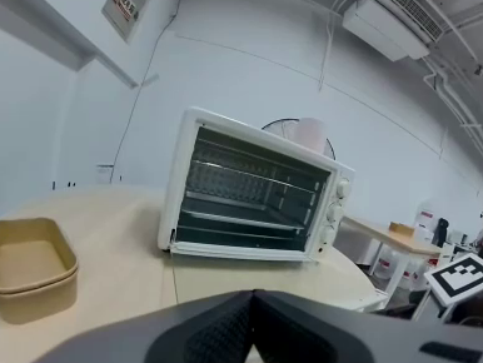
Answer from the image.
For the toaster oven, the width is 254 mm.
